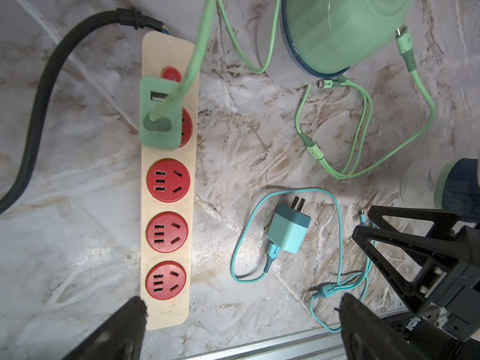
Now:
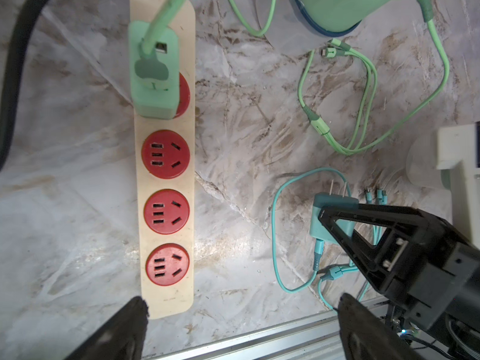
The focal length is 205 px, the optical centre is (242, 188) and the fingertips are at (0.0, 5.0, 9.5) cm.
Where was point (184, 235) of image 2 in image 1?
[182, 254]
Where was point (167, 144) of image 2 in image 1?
[169, 171]
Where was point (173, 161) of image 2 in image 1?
[175, 187]
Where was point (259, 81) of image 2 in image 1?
[258, 111]
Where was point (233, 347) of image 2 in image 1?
[226, 358]
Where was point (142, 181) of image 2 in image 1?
[146, 204]
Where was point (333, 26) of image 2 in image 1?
[325, 70]
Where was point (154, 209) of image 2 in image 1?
[155, 230]
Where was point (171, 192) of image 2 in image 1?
[171, 214]
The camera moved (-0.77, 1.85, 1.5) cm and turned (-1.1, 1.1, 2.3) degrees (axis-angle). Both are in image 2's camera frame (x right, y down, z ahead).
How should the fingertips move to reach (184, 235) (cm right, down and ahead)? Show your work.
Same point in image 1: (182, 254)
Lens distortion: small, but non-square pixels can throw off triangulation
Depth ~ 18.2 cm
Right of the camera ~ -5.2 cm
Down from the camera ~ 3.9 cm
Offset = (right, down, depth) - fingertips = (-5.2, 3.9, 18.2) - (0.0, 5.0, 9.5) = (-5.2, -1.1, 8.7) cm
Between the fingers? no
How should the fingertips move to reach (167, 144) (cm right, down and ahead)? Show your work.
Same point in image 1: (169, 171)
Lens distortion: small
Corrected for the turn = (169, 171) rotated by (1.1, -1.1, -2.3) degrees = (164, 170)
Disparity in y = 170 - 144 = 26 px
Pixels from centre = 170 - 188 = -18 px
Depth = (focal length * move down - pixels from centre * move ahead) / disparity = (205 * 1.85 - (-18) * 1.5) / 26 = (379.25 - (-27)) / 26 = 406.25 / 26 = 15.6 cm
Right of the camera = (x - centre x) * depth / focal length = (167 - 242) * 15.6 / 205 = -5.7 cm
Down from the camera = (y - centre y) * depth / focal length = (144 - 188) * 15.6 / 205 = -3.3 cm
Offset = (right, down, depth) - fingertips = (-5.7, -3.3, 15.6) - (0.0, 5.0, 9.5) = (-5.7, -8.3, 6.1) cm
Between the fingers? no
